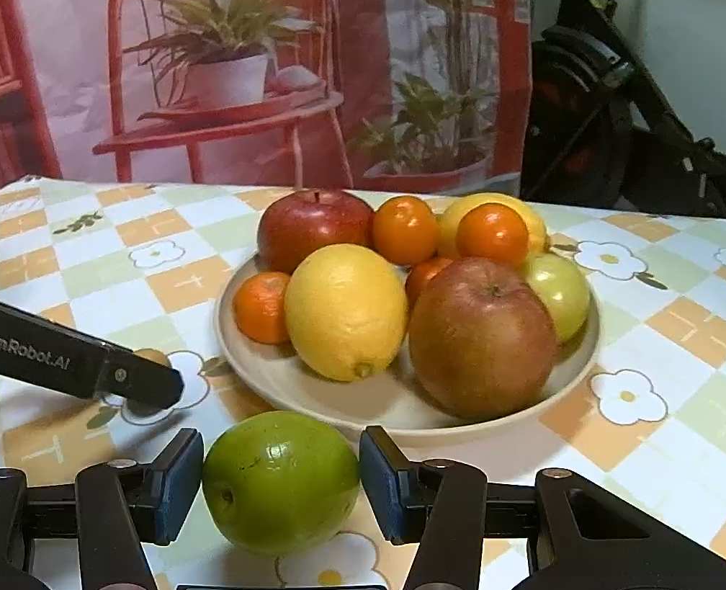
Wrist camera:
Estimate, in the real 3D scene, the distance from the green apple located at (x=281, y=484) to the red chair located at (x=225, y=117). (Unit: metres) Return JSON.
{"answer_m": 0.866}
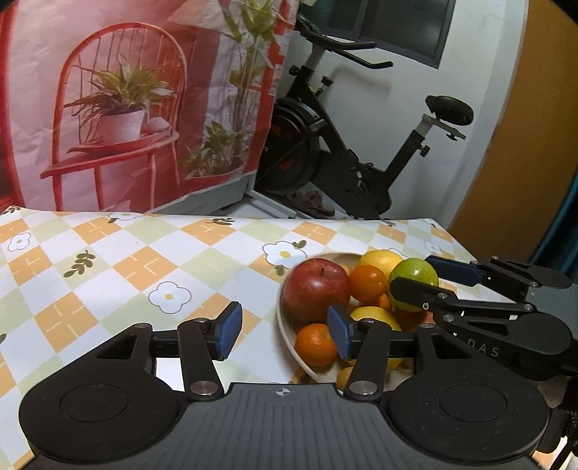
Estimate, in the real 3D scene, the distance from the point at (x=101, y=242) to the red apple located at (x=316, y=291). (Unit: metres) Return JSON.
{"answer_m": 0.262}
